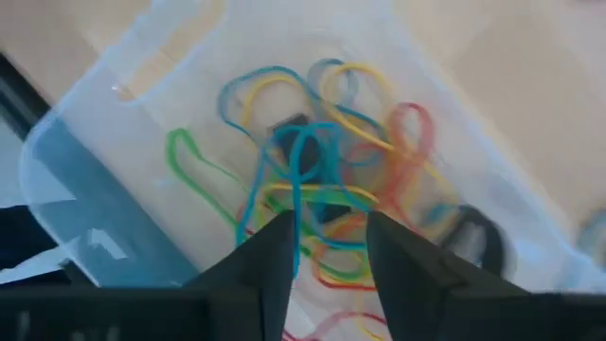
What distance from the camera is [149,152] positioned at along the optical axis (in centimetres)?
18.3

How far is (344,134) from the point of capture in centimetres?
16.5

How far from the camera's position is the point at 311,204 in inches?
6.37

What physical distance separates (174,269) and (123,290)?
0.557 feet

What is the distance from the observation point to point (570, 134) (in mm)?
154

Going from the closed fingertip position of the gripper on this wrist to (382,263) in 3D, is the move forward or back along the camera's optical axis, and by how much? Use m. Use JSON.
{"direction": "back", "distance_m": 0.020}

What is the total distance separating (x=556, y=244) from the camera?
0.164m

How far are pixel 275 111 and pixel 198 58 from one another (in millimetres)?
52

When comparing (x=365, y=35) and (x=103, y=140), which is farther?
(x=103, y=140)

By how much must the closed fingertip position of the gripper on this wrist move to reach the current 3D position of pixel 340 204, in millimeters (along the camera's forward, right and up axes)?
(51, 9, 1)

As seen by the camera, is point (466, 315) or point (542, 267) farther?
point (542, 267)

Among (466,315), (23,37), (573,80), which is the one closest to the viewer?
(466,315)

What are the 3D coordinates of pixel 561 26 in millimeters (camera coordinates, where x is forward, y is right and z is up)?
(147, 125, 69)

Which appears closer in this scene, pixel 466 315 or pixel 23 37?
pixel 466 315

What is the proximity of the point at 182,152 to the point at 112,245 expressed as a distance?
0.069 metres

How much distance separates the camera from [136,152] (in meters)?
0.184

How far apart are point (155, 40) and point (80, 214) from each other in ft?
0.366

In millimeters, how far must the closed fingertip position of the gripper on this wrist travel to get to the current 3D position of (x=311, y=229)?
60

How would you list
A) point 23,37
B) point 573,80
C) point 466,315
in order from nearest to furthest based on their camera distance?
point 466,315 < point 573,80 < point 23,37

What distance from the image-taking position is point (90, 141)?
18.6 cm

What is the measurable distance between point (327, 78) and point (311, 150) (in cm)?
3.9

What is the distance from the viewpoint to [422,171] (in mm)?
165

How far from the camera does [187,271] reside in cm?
18.9

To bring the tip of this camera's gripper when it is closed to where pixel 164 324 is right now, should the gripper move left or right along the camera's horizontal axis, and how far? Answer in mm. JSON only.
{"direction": "left", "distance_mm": 27}

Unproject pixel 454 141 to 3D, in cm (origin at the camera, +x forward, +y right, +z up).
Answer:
(16.2, 8.0, 1.5)

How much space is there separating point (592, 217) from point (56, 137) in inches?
12.03

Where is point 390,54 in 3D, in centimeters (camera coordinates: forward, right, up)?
(15.8, 4.5, 6.0)
